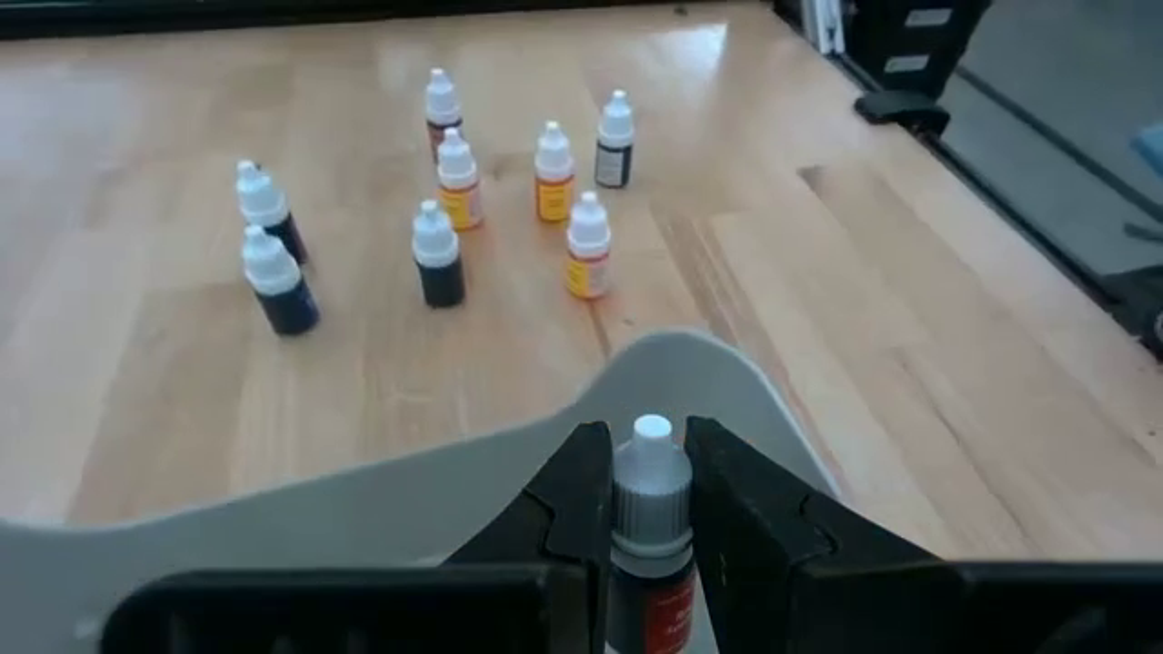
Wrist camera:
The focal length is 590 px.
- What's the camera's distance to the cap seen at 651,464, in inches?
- Estimated at 3.6 in.
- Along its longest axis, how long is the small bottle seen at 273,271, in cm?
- About 4.5 cm.
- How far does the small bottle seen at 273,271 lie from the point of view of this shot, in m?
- Somewhere near 0.211 m.
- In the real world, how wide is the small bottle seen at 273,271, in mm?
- About 17 mm across.
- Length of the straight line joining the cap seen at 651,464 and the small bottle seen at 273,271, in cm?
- Best guess: 17.7 cm.
